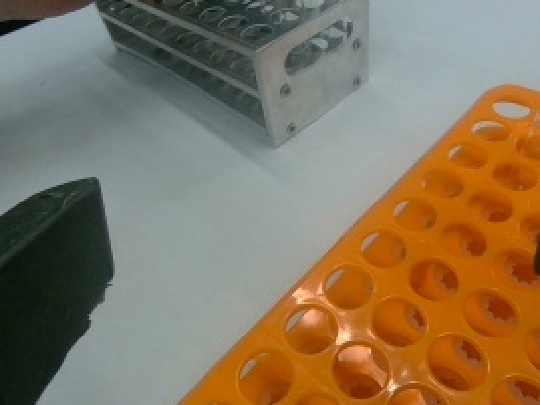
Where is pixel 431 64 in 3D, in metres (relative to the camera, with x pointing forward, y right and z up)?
(0.334, 0.129, 0.110)

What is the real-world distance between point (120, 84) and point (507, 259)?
344mm

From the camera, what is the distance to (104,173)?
1.019 ft

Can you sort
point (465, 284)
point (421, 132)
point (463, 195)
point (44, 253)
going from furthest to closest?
point (421, 132) → point (463, 195) → point (465, 284) → point (44, 253)

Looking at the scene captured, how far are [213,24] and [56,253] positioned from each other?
23.8cm

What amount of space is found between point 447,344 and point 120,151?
26.3cm

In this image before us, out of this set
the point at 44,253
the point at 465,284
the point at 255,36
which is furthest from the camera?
the point at 255,36

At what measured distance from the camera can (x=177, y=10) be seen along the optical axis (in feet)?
0.980

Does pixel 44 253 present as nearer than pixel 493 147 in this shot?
Yes

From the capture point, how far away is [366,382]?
143 mm

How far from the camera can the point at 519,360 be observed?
0.135 meters

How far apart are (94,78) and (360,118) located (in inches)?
9.96

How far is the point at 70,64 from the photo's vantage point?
43.0 cm

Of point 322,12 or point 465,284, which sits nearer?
point 465,284

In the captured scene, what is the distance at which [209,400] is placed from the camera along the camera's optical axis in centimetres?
14.5

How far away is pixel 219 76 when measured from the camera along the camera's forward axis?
299mm

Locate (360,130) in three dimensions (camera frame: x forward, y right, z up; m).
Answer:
(0.296, 0.063, 0.050)

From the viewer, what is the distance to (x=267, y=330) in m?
0.157

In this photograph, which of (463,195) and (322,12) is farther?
(322,12)

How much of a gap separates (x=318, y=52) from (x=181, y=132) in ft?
0.388

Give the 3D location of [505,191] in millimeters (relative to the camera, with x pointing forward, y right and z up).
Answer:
(178, 100, 5)

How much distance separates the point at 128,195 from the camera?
0.292 meters

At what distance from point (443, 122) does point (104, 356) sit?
0.813 feet
